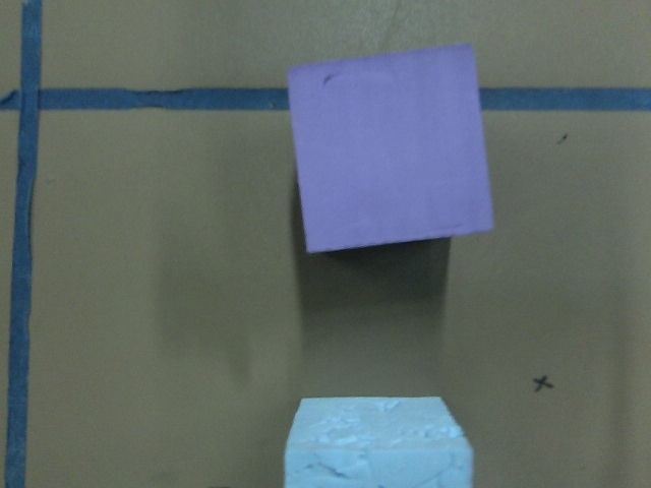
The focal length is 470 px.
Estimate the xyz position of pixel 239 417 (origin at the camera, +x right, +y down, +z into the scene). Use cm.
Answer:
(-3.9, 7.8, 21.0)

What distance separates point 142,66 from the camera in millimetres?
213

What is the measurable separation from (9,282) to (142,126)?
9.4 centimetres

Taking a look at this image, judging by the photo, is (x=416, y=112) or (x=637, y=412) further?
(x=637, y=412)

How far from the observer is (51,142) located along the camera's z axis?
0.702ft

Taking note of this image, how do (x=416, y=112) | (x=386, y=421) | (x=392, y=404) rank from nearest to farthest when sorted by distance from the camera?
(x=416, y=112) < (x=386, y=421) < (x=392, y=404)

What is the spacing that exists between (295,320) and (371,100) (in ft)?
0.34

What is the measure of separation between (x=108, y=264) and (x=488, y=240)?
0.17 m

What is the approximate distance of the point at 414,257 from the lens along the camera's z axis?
0.683ft

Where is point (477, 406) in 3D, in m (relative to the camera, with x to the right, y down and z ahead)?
(0.066, 0.072, 0.206)

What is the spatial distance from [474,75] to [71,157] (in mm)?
176

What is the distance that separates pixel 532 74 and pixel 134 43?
0.18 meters

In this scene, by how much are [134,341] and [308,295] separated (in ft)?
0.27

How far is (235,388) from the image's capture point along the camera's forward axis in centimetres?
21.0

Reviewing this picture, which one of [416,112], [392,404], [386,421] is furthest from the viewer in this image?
[392,404]

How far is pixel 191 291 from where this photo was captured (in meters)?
0.21

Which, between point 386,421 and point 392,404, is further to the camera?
point 392,404

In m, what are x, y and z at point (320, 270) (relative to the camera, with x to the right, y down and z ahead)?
(-0.003, 0.013, 0.209)

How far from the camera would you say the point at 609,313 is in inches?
8.09

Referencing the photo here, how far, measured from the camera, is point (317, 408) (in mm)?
194

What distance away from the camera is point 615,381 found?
205 millimetres

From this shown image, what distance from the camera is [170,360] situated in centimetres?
21.1

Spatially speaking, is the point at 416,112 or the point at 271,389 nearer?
the point at 416,112
